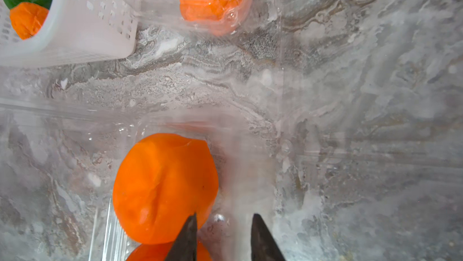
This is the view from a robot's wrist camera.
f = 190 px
Prompt: Would you say the orange @ 167,183 is less than 80 mm from the gripper's fingertips?
Response: yep

Prompt: The white basket @ 88,31, left of the hand or right of it? Reply in plain English.
Response: Going by the photo, left.

Prompt: The white basket @ 88,31 — depth? Reply in plain English.
Response: Roughly 187 mm.

Prompt: Along the tool's up/down axis, how far is the white basket @ 88,31 from the gripper's pointing line? Reply in plain English.
Response: 75 mm up in the tool frame.

